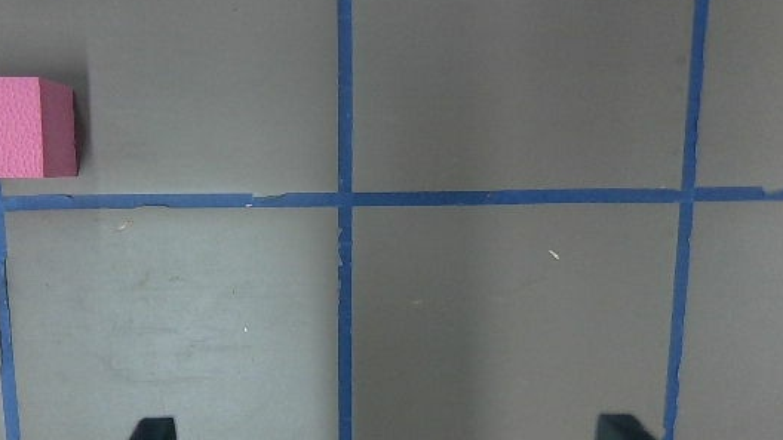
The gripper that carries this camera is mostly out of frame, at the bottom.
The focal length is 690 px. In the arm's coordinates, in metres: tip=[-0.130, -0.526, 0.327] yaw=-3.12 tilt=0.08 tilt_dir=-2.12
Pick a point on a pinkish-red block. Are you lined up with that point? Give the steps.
Pinkish-red block: at (5, 125)
Where the gripper would land: (341, 252)
Gap right in the picture ≈ -0.199 m
Gap up in the picture ≈ 0.087 m
Picture right, in the arm's axes = (cos(yaw), sin(yaw)) = (cos(-3.12), sin(-3.12)) = (-1.000, -0.022)
Picture up, in the arm's axes = (-sin(yaw), cos(yaw)) = (0.022, -1.000)
Move = gap right × picture right + gap up × picture up = -0.199 × (-1.000, -0.022) + 0.087 × (0.022, -1.000) = (0.201, -0.083) m
Target = tip + move = (-0.130, -0.526) + (0.201, -0.083) = (0.071, -0.609) m
Distance to move = √(0.201² + (-0.083)²) = 0.217 m
Lined up (within 0.02 m)? 0.217 ≥ 0.02, so no
